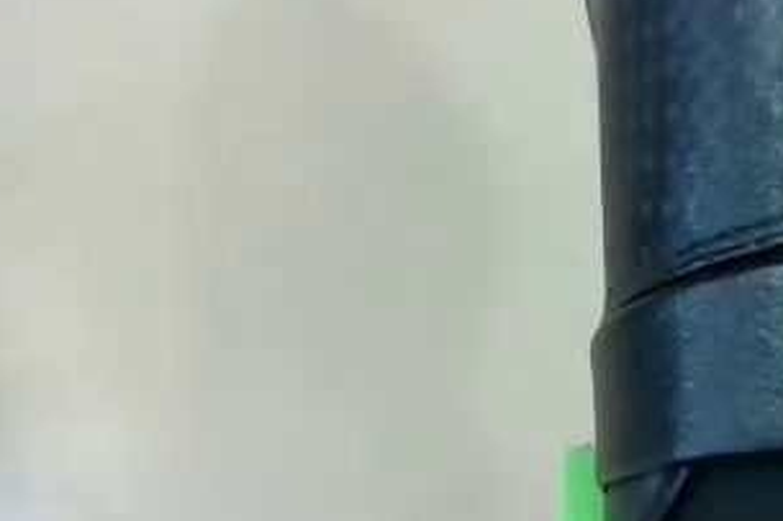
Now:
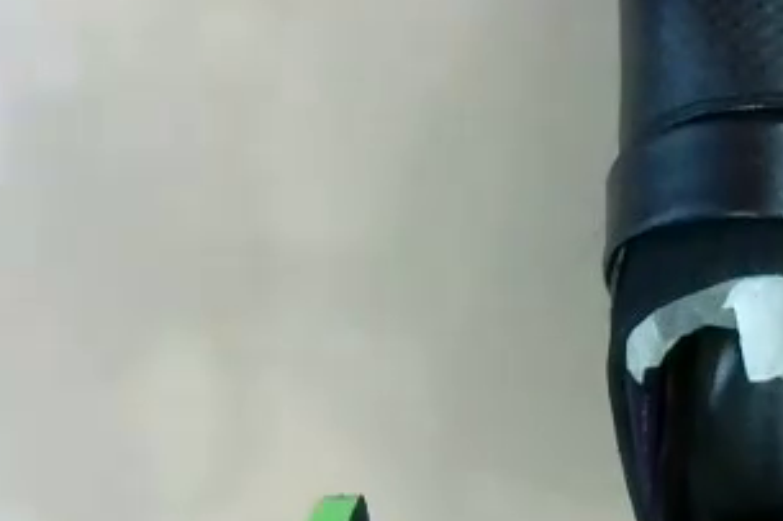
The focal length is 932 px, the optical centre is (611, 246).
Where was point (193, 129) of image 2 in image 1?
out of view
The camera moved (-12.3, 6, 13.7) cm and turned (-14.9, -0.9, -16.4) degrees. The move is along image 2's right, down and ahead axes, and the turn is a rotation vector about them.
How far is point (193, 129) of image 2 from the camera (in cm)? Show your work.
In image 1: out of view, so can't triangulate
Estimated depth ≈ 32.1 cm
